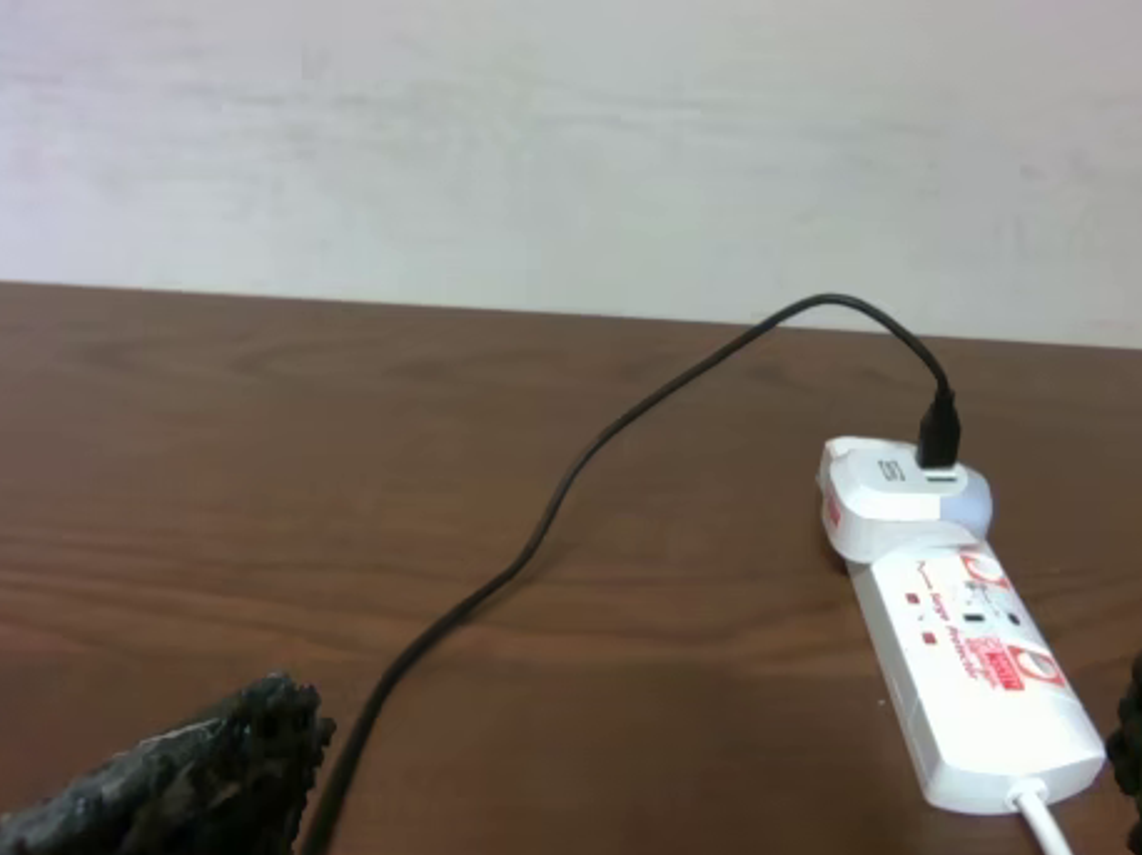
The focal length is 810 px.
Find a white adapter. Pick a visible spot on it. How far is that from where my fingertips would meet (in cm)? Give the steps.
Where the fingertips would meet: pixel (691, 742), depth: about 9.5 cm
White adapter: pixel (1003, 739), depth: about 27.3 cm
Forward = object depth - fingertip depth = 27.3 - 9.5 = 17.8 cm
Right of the fingertips: about 10.5 cm
Down from the fingertips: about 6.5 cm
Straight-line distance = sqrt(forward^2 + right^2 + down^2) = sqrt(17.8^2 + 10.5^2 + 6.5^2) = 21.7 cm
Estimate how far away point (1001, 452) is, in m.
0.49
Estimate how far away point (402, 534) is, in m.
0.38
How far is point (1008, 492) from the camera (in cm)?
45.2
